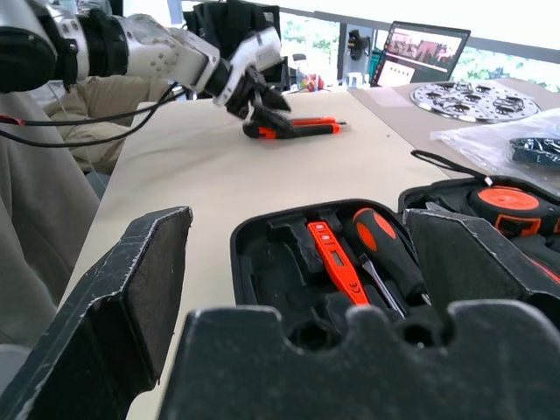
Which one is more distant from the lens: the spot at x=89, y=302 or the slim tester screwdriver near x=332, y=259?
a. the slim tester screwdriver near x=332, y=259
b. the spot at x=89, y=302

a.

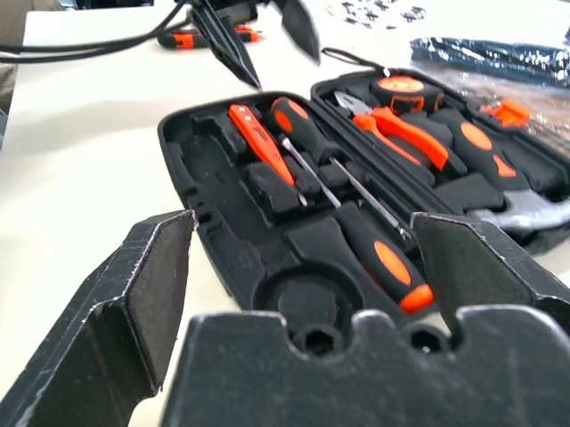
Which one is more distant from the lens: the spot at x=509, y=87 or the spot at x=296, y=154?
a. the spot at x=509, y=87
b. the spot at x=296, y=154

a.

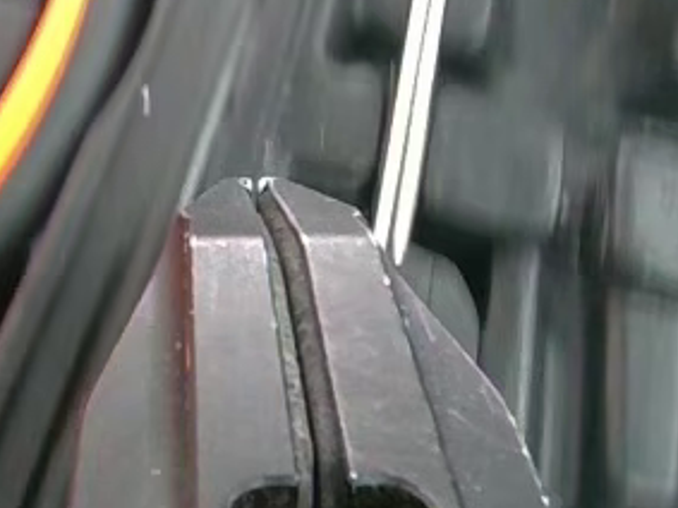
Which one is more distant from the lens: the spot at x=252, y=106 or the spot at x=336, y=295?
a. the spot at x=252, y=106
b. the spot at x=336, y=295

a.

